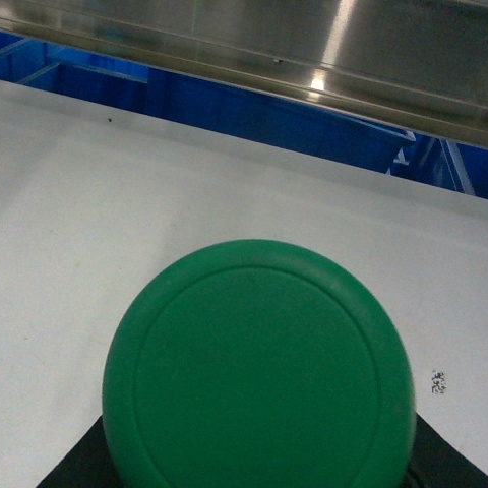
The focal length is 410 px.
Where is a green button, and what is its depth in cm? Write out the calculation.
Pixel: (260, 367)
Opposite edges: (106, 363), (409, 363)
Apparent size = 409 - 106 = 303 px
Actual size ≈ 4.9 cm
Distance = focal length * actual size / apparent size = 410 * 4.9 / 303 = 6.6 cm
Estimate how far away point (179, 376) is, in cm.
6.3
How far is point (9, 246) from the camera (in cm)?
33.3
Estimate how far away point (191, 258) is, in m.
0.07
